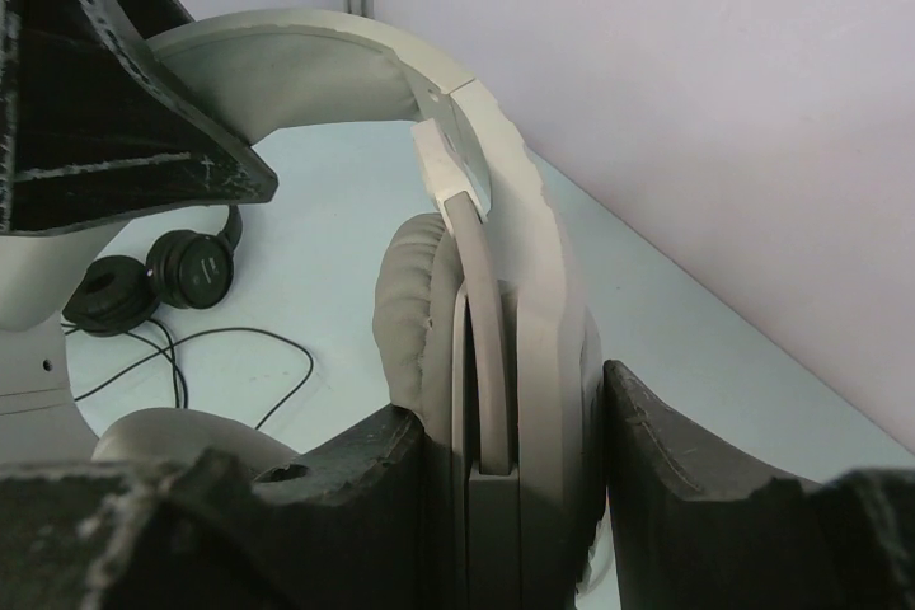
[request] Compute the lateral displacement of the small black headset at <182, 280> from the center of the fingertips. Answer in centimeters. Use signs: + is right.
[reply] -29.0
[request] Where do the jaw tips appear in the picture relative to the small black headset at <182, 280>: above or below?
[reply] below
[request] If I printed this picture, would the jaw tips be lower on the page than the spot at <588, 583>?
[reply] no
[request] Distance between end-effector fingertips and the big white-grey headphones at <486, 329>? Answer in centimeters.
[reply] 4.9
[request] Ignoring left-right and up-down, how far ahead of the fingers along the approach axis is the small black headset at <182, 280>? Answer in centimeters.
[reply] 22.4
